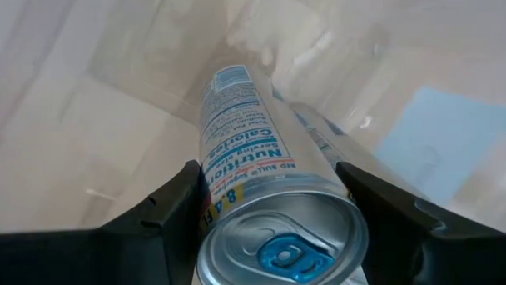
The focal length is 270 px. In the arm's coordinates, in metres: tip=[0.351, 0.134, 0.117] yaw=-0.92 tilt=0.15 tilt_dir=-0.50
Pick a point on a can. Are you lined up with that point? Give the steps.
Can: at (284, 225)
Going straight down, the gripper lands at: (274, 180)
Offset right in the picture ≈ -0.004 m
Offset up in the picture ≈ 0.001 m
Picture right, in the arm's axes = (cos(yaw), sin(yaw)) = (cos(-0.92), sin(-0.92)) = (0.606, -0.796)
Picture up, in the arm's axes = (-sin(yaw), cos(yaw)) = (0.796, 0.606)
Move = offset right · picture right + offset up · picture up = -0.004 · (0.606, -0.796) + 0.001 · (0.796, 0.606) = (-0.002, 0.004) m
Target = tip + move = (0.351, 0.134) + (-0.002, 0.004) = (0.349, 0.138) m
Distance to move = √((-0.002)² + 0.004²) = 0.004 m
Lined up (within 0.02 m)? 0.004 < 0.02, so yes
